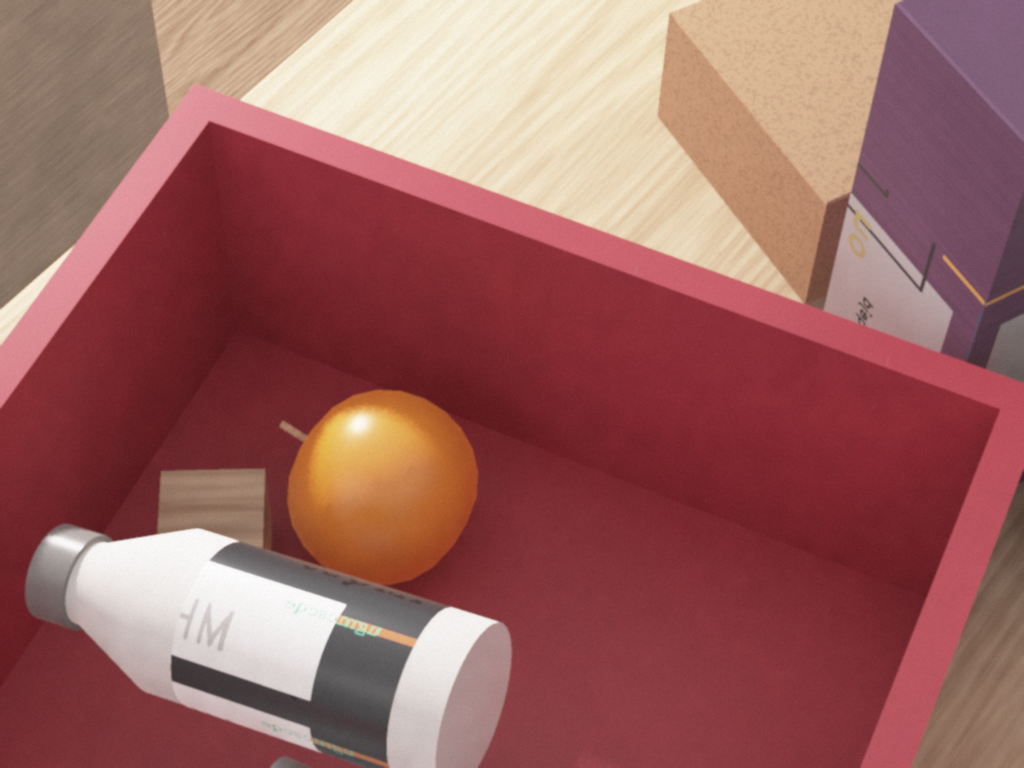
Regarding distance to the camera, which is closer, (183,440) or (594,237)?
(594,237)

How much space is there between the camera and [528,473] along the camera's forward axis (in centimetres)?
78.2

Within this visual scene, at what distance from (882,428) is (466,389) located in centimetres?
16.1

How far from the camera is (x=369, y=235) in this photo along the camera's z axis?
0.732 metres

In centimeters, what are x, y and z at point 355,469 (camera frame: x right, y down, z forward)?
(-5.1, 2.8, 70.6)

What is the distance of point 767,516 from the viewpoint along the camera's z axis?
2.490 ft

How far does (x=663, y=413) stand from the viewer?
738mm

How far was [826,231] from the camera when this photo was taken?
799mm

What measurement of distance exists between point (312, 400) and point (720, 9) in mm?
221

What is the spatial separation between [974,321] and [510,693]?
19.9 centimetres

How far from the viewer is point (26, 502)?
2.275 ft

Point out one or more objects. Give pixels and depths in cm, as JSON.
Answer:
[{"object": "bottle", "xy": [282, 644], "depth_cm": 60.8}]

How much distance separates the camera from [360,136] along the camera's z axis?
0.878m

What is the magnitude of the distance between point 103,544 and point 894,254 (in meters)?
0.267

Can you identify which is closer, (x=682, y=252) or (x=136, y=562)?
(x=136, y=562)

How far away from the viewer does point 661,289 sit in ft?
2.251

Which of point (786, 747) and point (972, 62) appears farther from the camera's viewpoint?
point (786, 747)

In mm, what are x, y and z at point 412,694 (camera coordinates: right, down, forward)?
(-27, 85, 594)
